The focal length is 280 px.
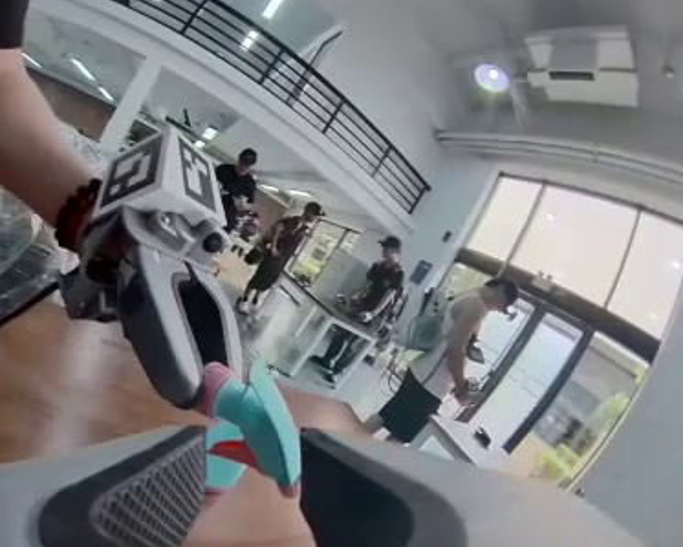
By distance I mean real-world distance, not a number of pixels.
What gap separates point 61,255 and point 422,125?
5.589 metres

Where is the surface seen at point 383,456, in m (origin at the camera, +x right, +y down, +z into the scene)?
(0.016, 0.056, 0.079)

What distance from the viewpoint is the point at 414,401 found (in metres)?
1.509

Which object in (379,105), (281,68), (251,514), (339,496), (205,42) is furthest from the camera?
(379,105)

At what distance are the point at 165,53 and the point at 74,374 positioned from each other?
378.4 cm

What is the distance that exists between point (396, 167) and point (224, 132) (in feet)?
9.729

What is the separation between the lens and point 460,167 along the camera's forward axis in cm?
505.9

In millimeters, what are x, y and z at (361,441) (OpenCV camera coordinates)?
(10, 58, 91)

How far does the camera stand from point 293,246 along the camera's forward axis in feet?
10.344

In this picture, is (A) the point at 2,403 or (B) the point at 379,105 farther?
(B) the point at 379,105

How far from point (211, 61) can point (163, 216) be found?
12.637 feet

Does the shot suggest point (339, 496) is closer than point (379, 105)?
Yes

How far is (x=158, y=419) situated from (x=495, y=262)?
4760 millimetres

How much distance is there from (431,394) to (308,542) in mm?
1312

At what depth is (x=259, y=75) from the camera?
3.326 metres

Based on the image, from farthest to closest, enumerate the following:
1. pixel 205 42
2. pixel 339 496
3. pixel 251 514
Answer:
1. pixel 205 42
2. pixel 251 514
3. pixel 339 496

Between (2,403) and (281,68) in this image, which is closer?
(2,403)

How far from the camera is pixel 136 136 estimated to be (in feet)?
9.179

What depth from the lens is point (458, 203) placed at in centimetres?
483.4

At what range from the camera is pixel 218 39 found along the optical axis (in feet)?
9.321

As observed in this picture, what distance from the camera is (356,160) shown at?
4.457m

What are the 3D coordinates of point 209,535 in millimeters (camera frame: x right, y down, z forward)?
(-143, 344, 244)

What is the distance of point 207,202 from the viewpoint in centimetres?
19.9
